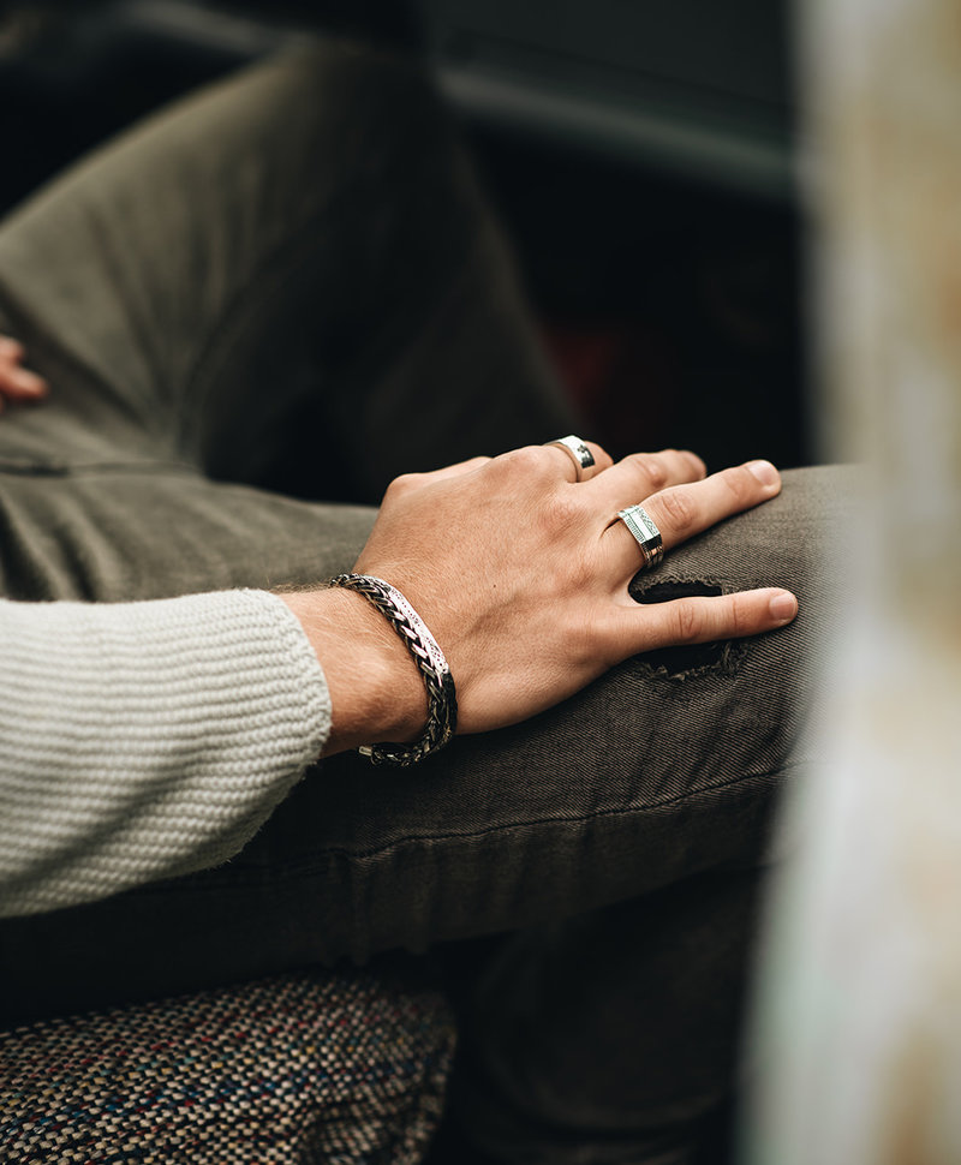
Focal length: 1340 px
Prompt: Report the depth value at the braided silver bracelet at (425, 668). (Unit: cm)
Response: Roughly 46.1 centimetres.

